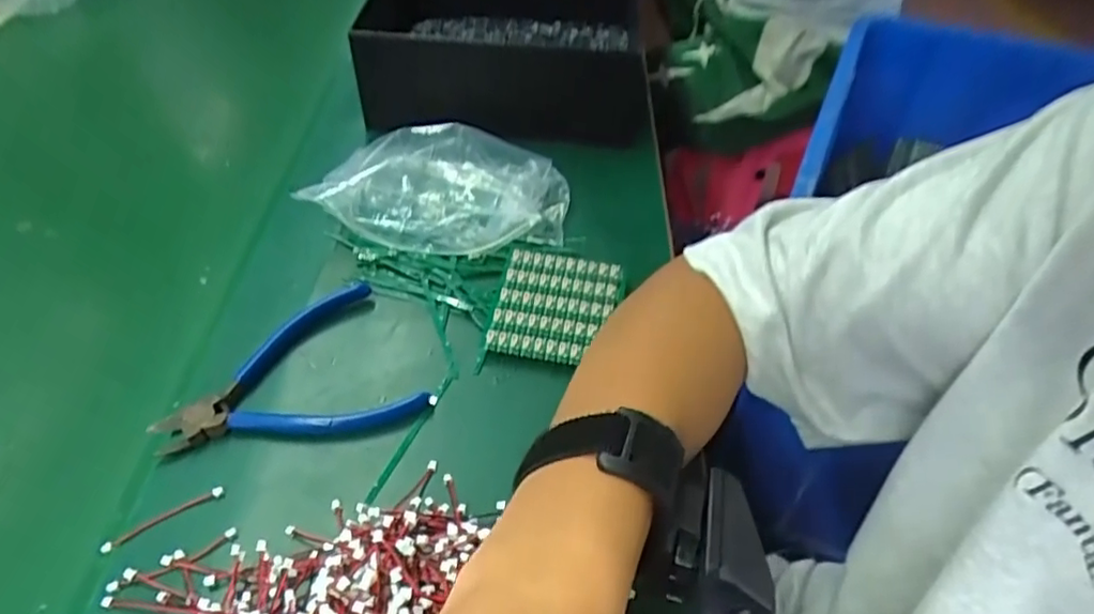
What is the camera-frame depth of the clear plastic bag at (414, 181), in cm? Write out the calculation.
Edges: (292, 193), (568, 207)
Actual size across the line of sight ≈ 19.3 cm
Apparent size = sqrt((568 - 292)^2 + (207 - 193)^2) = 276 px
Focal length ≈ 650 px
Depth = focal length * actual size / apparent size = 650 * 19.3 / 276 = 45.5 cm
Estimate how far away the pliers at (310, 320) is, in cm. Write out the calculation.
Edges: (148, 430), (435, 396)
Actual size across the line of sight ≈ 16.7 cm
Apparent size = sqrt((435 - 148)^2 + (430 - 396)^2) = 289 px
Depth = focal length * actual size / apparent size = 650 * 16.7 / 289 = 37.6 cm
